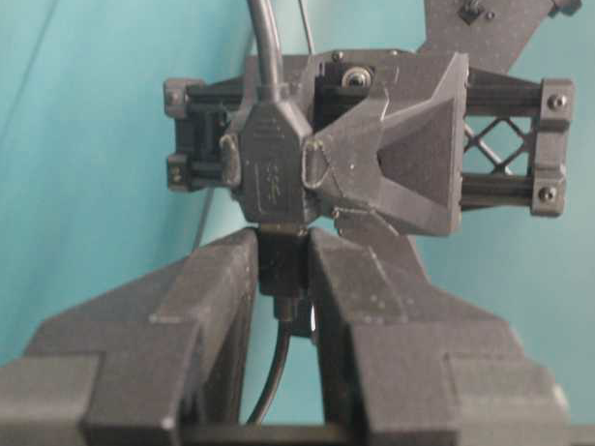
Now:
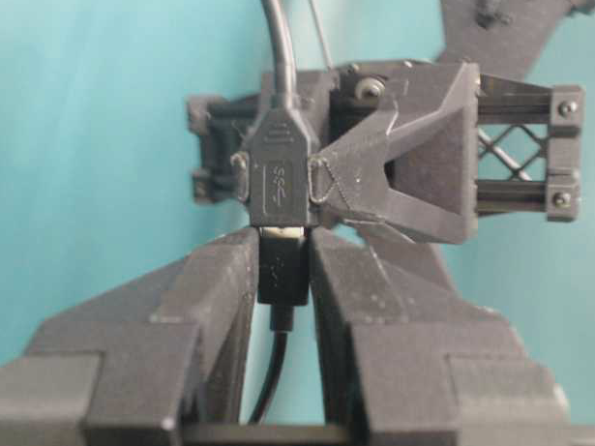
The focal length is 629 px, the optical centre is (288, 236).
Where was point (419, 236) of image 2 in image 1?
[406, 228]
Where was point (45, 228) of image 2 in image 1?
[9, 212]
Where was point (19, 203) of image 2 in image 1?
out of view
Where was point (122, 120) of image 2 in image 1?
[93, 101]
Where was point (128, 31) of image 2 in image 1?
[100, 7]
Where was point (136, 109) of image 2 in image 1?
[108, 90]
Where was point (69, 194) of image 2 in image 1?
[34, 177]
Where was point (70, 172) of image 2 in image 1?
[36, 153]
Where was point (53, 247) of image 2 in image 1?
[17, 231]
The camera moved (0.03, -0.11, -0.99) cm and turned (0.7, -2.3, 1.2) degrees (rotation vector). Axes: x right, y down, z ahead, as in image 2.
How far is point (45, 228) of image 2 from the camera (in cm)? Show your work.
In image 1: (9, 212)
Lens distortion: small
Corrected for the turn = (9, 212) rotated by (-0.7, 2.3, -1.2) degrees = (38, 226)
Parallax in x = 38 − 45 = -7 px, too small to triangulate
Depth by eye ≈ 31.0 cm
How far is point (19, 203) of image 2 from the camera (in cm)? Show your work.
In image 1: out of view, so can't triangulate
Depth by eye ≈ 29.1 cm
